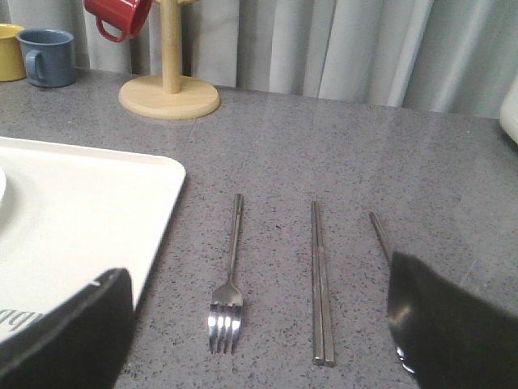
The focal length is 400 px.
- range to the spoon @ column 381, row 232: 39.9 centimetres
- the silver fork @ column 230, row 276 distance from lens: 32.9 centimetres
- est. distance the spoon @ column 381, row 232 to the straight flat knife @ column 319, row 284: 10.2 centimetres
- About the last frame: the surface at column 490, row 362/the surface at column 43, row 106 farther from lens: the surface at column 43, row 106
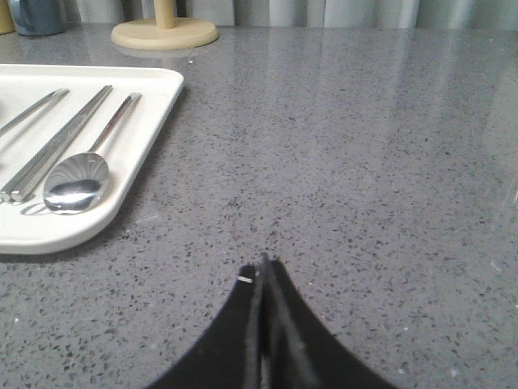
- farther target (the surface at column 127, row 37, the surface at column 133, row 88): the surface at column 127, row 37
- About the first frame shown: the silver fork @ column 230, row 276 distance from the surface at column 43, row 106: 39.4 centimetres
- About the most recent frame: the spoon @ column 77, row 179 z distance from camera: 24.4 centimetres
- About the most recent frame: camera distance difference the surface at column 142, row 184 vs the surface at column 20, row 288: 7.4 centimetres
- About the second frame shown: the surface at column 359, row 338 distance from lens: 16.5 centimetres
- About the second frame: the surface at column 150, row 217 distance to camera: 23.0 centimetres
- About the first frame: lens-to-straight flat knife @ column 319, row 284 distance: 33.5 centimetres
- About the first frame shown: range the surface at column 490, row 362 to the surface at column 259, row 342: 23.3 centimetres
